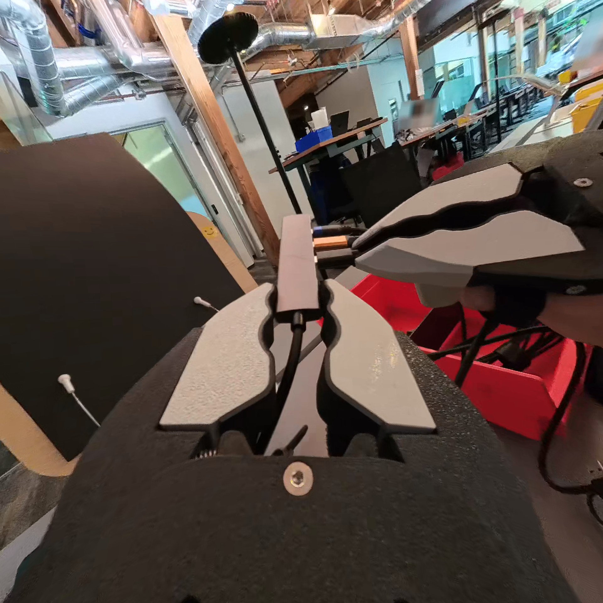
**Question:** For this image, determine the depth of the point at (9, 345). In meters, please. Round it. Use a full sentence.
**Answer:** The range from the camera to the point at (9, 345) is 0.28 m.

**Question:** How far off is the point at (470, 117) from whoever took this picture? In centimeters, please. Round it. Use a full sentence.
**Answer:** The z-distance from the camera to the point at (470, 117) is 407 cm.

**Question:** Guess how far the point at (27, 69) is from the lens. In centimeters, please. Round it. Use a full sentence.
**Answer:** The distance from the camera to the point at (27, 69) is 203 cm.

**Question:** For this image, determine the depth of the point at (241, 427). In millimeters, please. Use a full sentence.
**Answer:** Relative to the camera, the point at (241, 427) sits at a depth of 68 mm.

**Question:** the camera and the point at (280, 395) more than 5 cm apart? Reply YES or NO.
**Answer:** YES

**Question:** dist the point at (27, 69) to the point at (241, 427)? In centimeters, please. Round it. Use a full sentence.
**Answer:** The Euclidean distance from the point at (27, 69) to the point at (241, 427) measures 349 cm.

